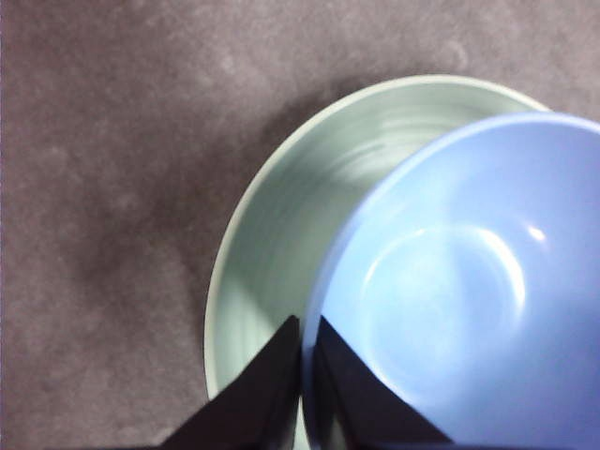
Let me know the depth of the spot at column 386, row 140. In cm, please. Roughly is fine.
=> 18 centimeters.
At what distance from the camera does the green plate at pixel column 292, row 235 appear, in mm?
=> Estimated at 173 millimeters.
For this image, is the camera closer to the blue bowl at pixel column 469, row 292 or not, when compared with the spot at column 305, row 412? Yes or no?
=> No
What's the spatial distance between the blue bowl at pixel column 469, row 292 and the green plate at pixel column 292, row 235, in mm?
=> About 73 millimeters, straight-line.
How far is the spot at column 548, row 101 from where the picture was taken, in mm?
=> I'd say 216 millimeters.
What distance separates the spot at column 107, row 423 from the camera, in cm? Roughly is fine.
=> Roughly 15 centimeters from the viewpoint.
